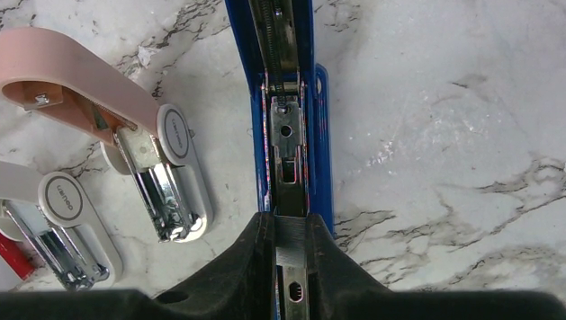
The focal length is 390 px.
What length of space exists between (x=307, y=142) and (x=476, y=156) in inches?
3.14

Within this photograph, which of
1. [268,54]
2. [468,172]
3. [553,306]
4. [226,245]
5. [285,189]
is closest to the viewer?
[553,306]

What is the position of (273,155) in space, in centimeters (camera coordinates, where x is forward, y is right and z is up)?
(14.7, -0.3, 0.2)

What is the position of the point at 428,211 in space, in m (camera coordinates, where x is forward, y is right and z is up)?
(0.178, 0.068, -0.024)

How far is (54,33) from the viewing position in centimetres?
11.1

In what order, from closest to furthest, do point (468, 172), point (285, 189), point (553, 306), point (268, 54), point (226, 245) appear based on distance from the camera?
point (553, 306) < point (268, 54) < point (285, 189) < point (468, 172) < point (226, 245)

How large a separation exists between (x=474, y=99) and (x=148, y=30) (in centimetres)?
14.0

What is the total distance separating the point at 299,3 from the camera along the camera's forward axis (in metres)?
0.109

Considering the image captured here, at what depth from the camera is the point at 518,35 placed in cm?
15.1

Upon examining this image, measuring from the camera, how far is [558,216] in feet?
0.565

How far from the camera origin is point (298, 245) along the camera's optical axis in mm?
150

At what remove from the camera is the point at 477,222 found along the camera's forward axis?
17.7cm

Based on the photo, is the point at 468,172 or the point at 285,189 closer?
the point at 285,189

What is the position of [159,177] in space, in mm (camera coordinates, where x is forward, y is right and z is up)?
(167, -52, -7)

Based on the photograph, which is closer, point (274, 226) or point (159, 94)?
point (274, 226)

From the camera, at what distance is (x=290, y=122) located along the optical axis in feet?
0.470

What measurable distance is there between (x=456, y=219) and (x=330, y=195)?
0.202ft

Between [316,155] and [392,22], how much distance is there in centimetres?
6.1

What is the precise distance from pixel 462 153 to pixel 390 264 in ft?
0.212

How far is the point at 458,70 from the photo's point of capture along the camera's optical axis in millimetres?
158

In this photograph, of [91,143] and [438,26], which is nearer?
[438,26]

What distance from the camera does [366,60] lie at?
0.528ft

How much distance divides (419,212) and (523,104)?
0.210 ft
